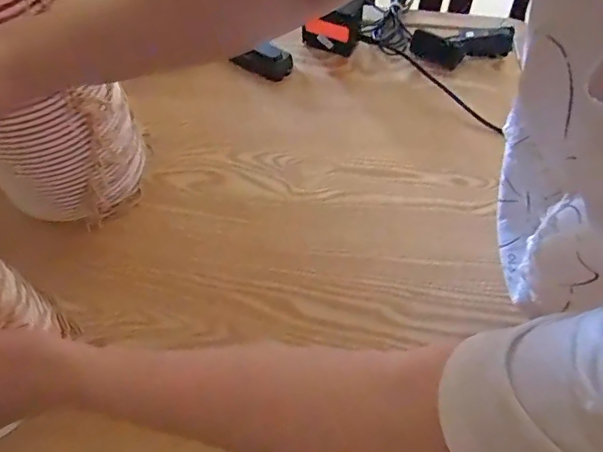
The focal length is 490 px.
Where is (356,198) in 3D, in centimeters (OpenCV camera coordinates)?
(6.7, -3.3, 60.0)

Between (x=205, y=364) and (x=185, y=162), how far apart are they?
0.26 m

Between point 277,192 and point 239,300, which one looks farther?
point 277,192

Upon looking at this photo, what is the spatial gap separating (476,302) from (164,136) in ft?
1.41

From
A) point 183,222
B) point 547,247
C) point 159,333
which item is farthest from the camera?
point 183,222

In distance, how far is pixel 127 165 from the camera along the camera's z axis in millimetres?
565

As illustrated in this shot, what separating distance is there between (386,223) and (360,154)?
0.10 m

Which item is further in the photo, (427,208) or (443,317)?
(427,208)

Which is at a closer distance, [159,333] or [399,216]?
[159,333]

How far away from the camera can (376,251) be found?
1.850 ft

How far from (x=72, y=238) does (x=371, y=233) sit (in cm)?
34.0

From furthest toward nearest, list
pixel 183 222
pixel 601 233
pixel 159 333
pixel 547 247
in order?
pixel 183 222 > pixel 159 333 > pixel 547 247 > pixel 601 233

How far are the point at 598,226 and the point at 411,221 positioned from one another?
0.32m

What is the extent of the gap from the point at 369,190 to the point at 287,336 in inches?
8.29

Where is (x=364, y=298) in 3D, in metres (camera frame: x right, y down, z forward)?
(0.069, 0.079, 0.534)

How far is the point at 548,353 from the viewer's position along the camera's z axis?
0.726 feet

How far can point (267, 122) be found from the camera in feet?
2.17

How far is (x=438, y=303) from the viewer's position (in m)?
0.53

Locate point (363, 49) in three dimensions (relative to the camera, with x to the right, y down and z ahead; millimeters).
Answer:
(91, -259, 721)

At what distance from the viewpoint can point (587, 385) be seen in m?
0.20

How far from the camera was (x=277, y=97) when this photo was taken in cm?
68.3

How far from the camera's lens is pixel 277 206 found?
23.37 inches

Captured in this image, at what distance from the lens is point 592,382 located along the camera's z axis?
0.661ft
